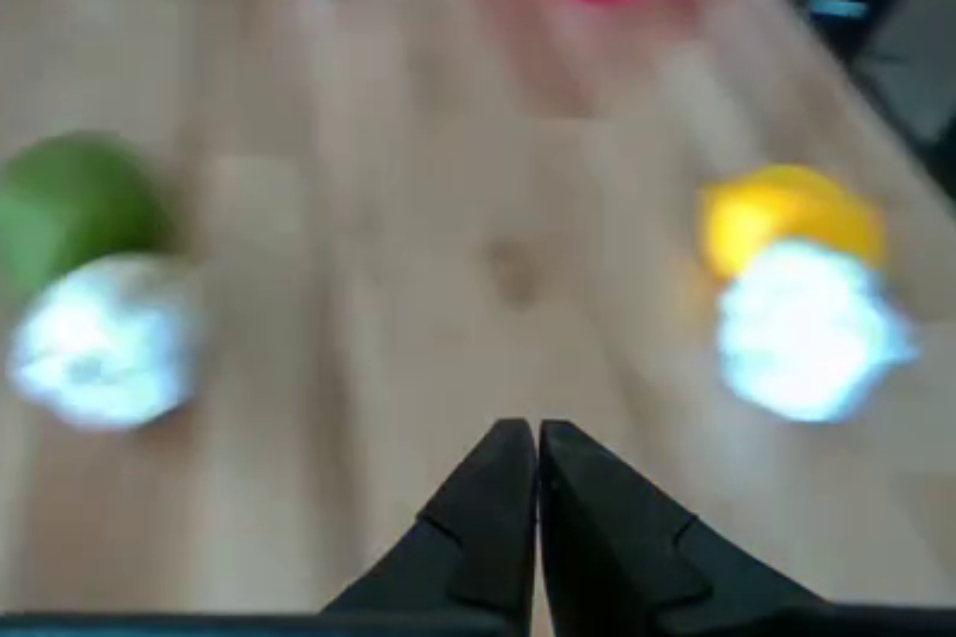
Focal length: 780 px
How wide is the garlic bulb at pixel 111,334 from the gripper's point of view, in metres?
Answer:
0.046 m
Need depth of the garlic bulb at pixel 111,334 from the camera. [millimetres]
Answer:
185 mm
